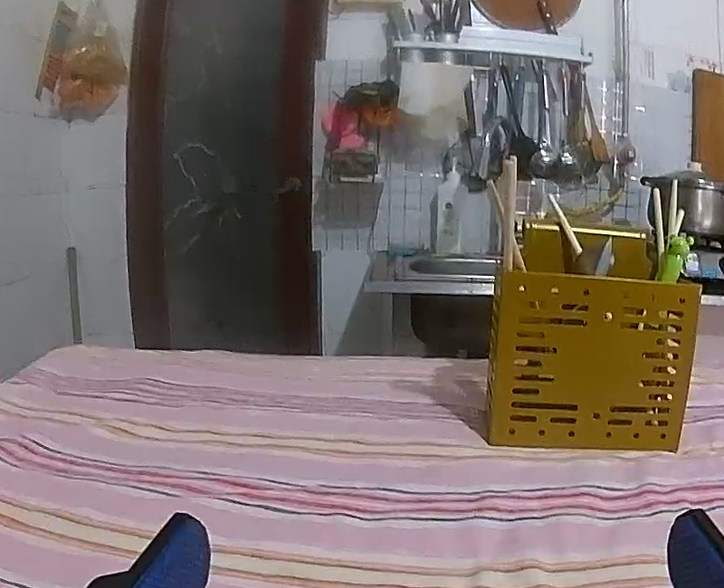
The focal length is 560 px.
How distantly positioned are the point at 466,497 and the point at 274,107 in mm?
1561

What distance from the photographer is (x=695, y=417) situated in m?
0.41

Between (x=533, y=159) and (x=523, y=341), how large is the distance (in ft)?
4.07

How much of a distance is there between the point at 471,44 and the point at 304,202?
691 mm

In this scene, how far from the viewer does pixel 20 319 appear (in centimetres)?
146.6

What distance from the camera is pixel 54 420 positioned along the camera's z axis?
0.41 metres

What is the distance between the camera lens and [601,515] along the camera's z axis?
0.935 feet

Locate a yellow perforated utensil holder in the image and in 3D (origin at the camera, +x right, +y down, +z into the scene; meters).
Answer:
(592, 363), at (0.163, 0.047, 0.371)

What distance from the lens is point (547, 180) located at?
156.2 cm

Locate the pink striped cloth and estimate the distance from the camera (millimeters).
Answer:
(346,492), 324 millimeters

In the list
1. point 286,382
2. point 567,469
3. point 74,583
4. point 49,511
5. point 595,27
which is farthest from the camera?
point 595,27

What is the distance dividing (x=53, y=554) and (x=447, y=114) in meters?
1.46

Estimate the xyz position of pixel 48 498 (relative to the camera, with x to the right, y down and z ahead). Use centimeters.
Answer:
(-20.2, 12.0, 29.5)

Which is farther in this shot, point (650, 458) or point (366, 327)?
point (366, 327)

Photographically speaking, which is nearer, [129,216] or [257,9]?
[257,9]

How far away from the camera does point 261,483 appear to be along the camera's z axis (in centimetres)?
33.3

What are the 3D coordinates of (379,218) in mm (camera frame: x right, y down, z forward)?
(51, -229, 1684)

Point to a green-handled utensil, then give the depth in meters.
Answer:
[673,257], 0.399 meters

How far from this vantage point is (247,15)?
63.83 inches

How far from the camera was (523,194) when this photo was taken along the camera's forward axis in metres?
1.58
